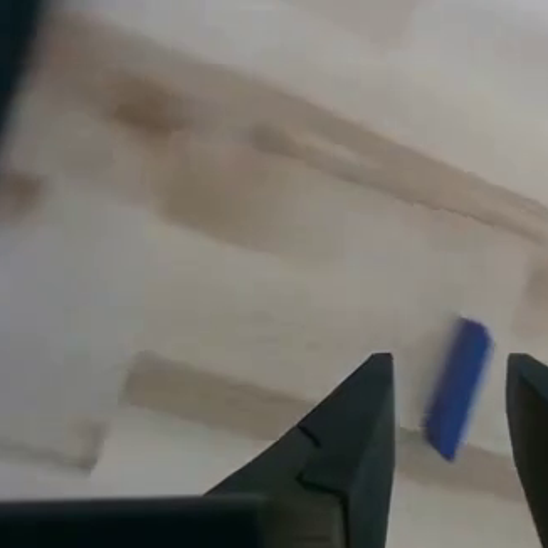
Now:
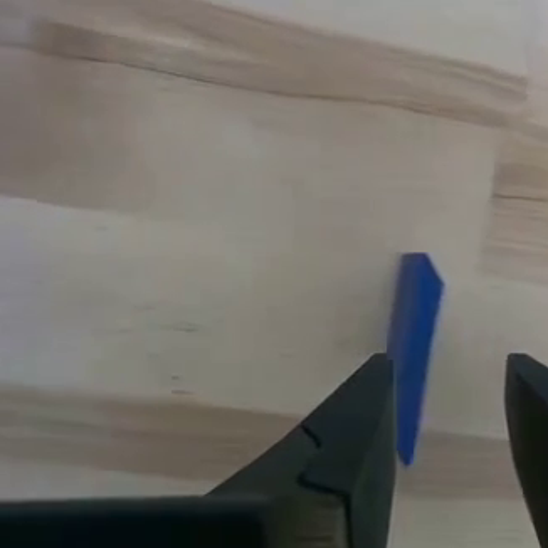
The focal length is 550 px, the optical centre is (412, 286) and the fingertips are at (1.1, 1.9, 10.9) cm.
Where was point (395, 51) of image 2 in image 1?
[476, 180]
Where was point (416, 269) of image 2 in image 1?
[469, 328]
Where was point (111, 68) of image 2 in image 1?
[290, 161]
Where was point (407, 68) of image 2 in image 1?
[482, 193]
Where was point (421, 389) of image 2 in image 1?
[465, 413]
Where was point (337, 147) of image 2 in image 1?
[428, 238]
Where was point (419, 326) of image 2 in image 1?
[468, 367]
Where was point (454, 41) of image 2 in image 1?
[515, 179]
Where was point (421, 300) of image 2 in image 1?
[471, 348]
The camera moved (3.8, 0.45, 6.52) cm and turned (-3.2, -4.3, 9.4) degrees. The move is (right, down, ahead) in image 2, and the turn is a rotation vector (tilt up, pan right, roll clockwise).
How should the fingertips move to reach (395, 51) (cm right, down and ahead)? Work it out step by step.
In image 1: (476, 180)
Lens distortion: small
Without the rotation = (476, 180) rotated by (3.2, 4.3, -9.4) degrees = (498, 134)
Parallax in x = 498 - 395 = 103 px
Pixels from centre = 498 - 412 = 86 px
Depth = (focal length · move right - pixels from centre · move ahead) / parallax = (550 · 3.8 - 86 · 6.52) / 103 = (2090 - 560.72) / 103 = 1529.28 / 103 = 14.8 cm
Right of the camera = (x - centre x) · depth / focal length = (395 - 412) · 14.8 / 550 = -0.5 cm
Down from the camera = (y - centre y) · depth / focal length = (51 - 286) · 14.8 / 550 = -6.3 cm
From the fingertips = (right, down, depth) - fingertips = (-0.5, -6.3, 14.8) - (1.1, 1.9, 10.9) = (-1.6, -8.2, 3.9) cm
If I closed now, would that point be between the fingertips? no
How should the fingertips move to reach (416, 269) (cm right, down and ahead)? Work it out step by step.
In image 1: (469, 328)
Lens distortion: small
Without the rotation = (469, 328) rotated by (3.2, 4.3, -9.4) degrees = (514, 284)
Parallax in x = 514 - 416 = 98 px
Pixels from centre = 514 - 412 = 102 px
Depth = (focal length · move right - pixels from centre · move ahead) / parallax = (550 · 3.8 - 102 · 6.52) / 98 = (2090 - 665.04) / 98 = 1424.96 / 98 = 14.5 cm
Right of the camera = (x - centre x) · depth / focal length = (416 - 412) · 14.5 / 550 = 0.1 cm
Down from the camera = (y - centre y) · depth / focal length = (269 - 286) · 14.5 / 550 = -0.4 cm
From the fingertips = (right, down, depth) - fingertips = (0.1, -0.4, 14.5) - (1.1, 1.9, 10.9) = (-1.0, -2.3, 3.6) cm
If I closed now, would that point be between the fingertips? no
